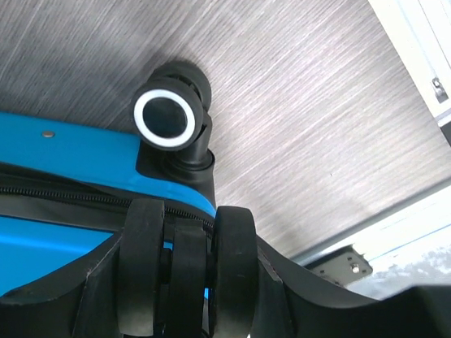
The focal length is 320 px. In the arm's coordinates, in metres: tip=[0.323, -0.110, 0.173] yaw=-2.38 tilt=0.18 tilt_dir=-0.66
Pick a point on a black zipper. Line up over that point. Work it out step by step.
Black zipper: at (57, 194)
Going straight down, the gripper lands at: (187, 230)
Offset right in the picture ≈ -0.078 m
Offset up in the picture ≈ -0.010 m, after correcting for the viewing angle (in raw pixels, the point is above the landing spot)
Picture right, in the arm's axes = (cos(yaw), sin(yaw)) = (cos(-2.38), sin(-2.38)) = (-0.724, -0.690)
Picture up, in the arm's axes = (-sin(yaw), cos(yaw)) = (0.690, -0.724)
Move = offset right × picture right + offset up × picture up = -0.078 × (-0.724, -0.690) + (-0.010) × (0.690, -0.724) = (0.050, 0.061) m
Target = tip + move = (0.323, -0.110) + (0.050, 0.061) = (0.373, -0.049) m
Length of the move = √(0.050² + 0.061²) = 0.079 m
Lined up before the move (within 0.02 m)? 0.079 ≥ 0.02, so no
